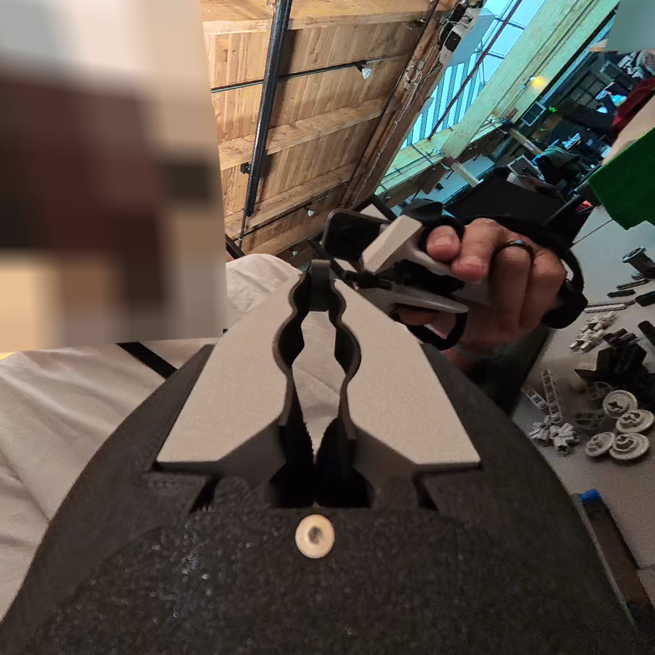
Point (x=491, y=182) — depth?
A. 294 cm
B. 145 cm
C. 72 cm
B.
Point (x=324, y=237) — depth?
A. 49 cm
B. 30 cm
B.
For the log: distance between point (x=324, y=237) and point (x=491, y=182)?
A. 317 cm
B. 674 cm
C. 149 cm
C.
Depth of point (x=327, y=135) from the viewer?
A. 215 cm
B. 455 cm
B.
